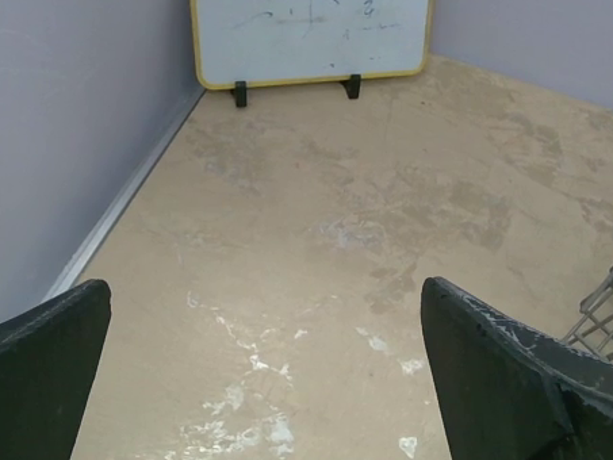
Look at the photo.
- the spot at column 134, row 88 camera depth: 55.5 cm
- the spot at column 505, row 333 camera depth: 10.2 cm
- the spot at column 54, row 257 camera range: 51.2 cm
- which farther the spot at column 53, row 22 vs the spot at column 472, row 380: The spot at column 53, row 22
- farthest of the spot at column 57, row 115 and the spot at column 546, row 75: The spot at column 546, row 75
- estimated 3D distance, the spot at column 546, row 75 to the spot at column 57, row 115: 62.2 cm
